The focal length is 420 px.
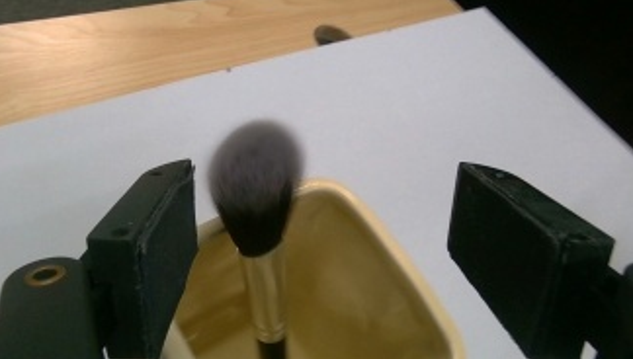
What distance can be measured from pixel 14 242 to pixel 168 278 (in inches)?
6.57

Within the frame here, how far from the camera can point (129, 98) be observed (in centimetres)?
27.4

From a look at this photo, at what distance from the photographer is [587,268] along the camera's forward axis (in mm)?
74

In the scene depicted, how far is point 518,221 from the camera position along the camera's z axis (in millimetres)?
84

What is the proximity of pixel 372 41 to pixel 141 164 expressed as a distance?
27.3 cm

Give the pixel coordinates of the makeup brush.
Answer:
(254, 237)

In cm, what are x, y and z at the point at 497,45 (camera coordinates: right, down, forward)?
(21.4, -16.0, 52.7)

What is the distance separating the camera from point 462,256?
107 millimetres

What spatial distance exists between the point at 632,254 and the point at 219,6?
0.440 m

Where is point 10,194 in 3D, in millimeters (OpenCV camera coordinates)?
(-162, 8, 209)

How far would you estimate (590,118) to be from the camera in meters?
0.516

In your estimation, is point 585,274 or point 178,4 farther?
point 178,4

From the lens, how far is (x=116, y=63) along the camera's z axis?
0.310 metres

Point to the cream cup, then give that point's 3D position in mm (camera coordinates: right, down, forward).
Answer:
(376, 342), at (23, 63, 166)

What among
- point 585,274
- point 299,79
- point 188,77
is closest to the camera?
point 585,274

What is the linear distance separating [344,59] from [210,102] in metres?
0.150

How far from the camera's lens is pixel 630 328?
0.219ft

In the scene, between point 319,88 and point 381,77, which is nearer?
point 319,88

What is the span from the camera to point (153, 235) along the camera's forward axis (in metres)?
0.074
